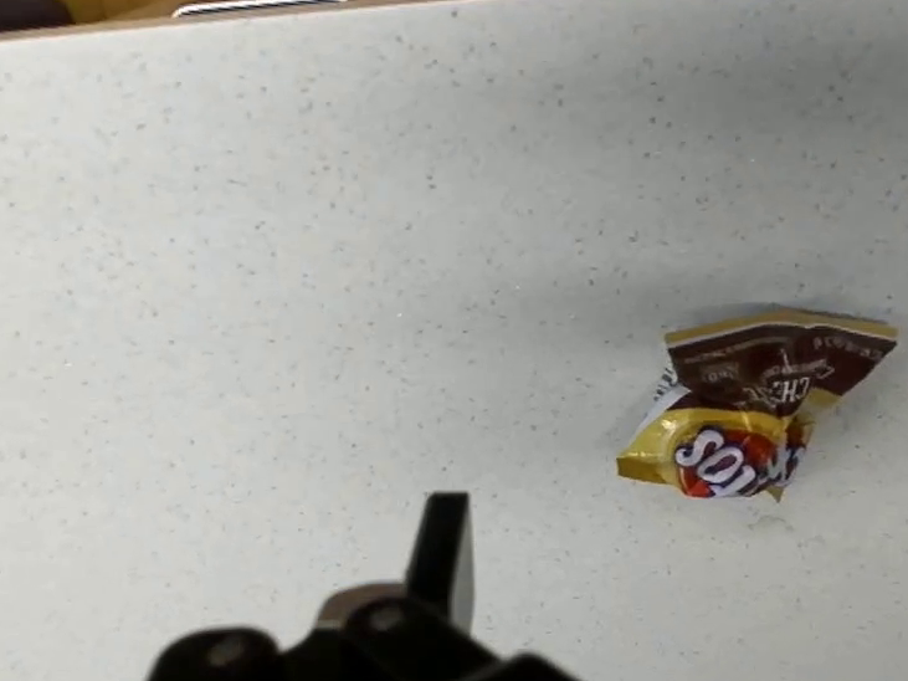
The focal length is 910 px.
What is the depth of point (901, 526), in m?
0.53
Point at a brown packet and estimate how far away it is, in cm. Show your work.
Location: (765, 369)
Endpoints: (729, 496), (782, 310)
Apparent span = √((782 − 729)² + (496 − 310)²) = 193 px
Physical span ≈ 9.4 cm
Distance = focal length × physical span ÷ apparent span = 910 × 9.4 ÷ 193 = 44.3 cm
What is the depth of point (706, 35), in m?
0.39
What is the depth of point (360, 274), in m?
0.45
